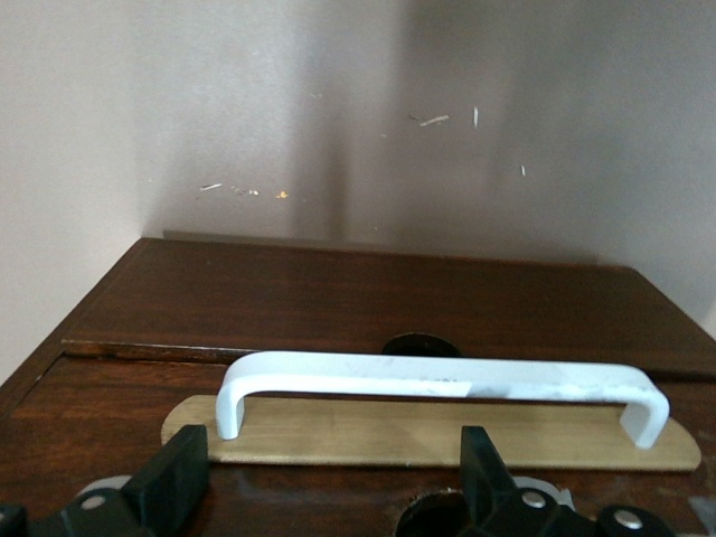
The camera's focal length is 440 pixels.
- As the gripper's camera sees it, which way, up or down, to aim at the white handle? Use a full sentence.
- For pointing at the white handle, the required shift in the wrist image is up.
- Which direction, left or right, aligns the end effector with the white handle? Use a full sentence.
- The white handle lies to the gripper's left.
